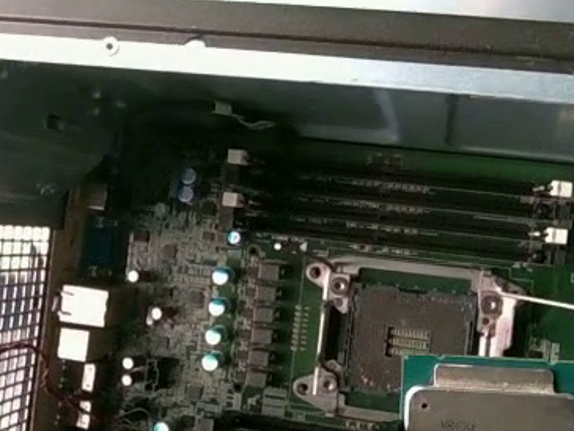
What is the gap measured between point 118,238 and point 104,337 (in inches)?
2.00

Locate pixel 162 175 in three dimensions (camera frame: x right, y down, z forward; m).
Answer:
(-0.063, -0.021, 0.327)

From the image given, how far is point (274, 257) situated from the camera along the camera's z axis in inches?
12.28

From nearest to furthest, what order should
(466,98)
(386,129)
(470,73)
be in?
(470,73) → (466,98) → (386,129)

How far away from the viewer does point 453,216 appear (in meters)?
0.29

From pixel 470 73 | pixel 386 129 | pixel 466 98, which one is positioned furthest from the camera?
pixel 386 129

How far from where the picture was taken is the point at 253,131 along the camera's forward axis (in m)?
0.31

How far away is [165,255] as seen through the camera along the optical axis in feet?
1.07

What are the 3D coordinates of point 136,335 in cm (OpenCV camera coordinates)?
(-7.6, 6.1, 32.6)

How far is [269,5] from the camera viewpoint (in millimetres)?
158

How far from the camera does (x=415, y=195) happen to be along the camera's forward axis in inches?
11.63

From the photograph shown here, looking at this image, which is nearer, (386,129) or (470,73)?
(470,73)

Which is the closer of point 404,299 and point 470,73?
point 470,73

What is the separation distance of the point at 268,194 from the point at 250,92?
79 millimetres

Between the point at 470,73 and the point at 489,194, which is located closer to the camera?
the point at 470,73

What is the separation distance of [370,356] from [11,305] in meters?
0.16

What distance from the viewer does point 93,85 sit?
25.5 cm

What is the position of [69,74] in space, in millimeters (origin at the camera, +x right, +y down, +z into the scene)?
(-79, -52, 237)

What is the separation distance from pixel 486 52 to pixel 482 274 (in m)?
0.16

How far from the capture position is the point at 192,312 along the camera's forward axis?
32.1 centimetres

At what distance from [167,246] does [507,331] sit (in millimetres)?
172

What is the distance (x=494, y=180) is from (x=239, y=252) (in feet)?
0.42

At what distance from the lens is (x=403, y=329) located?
294 mm
